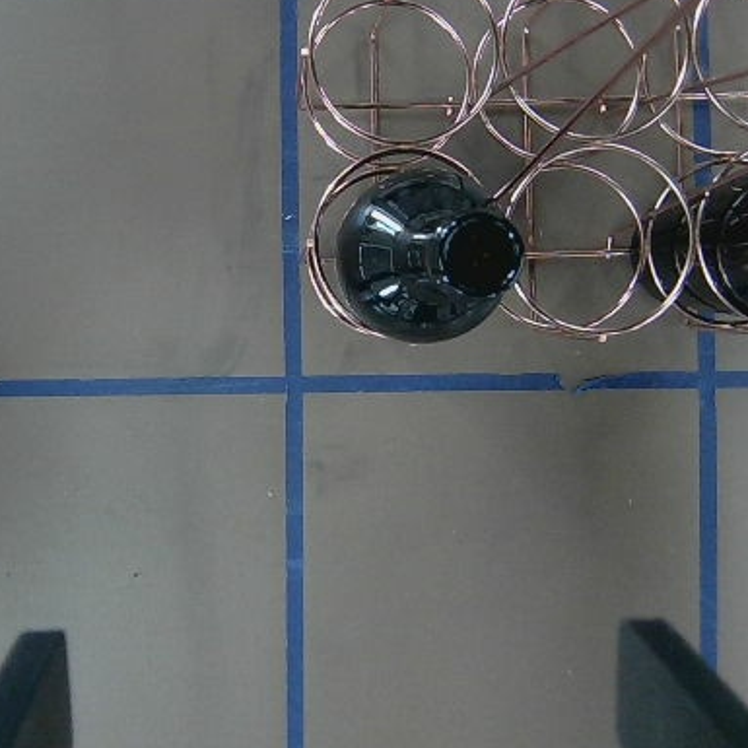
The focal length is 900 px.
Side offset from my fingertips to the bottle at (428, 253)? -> 0.036 m right
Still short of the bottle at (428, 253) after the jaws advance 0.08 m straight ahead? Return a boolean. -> true
